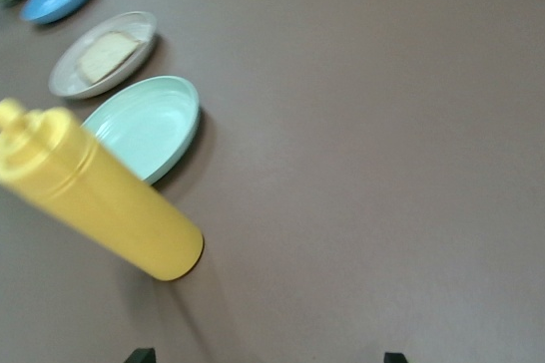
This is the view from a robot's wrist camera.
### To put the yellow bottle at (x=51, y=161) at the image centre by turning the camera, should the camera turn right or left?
Left

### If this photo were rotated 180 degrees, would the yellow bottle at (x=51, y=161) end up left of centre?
No

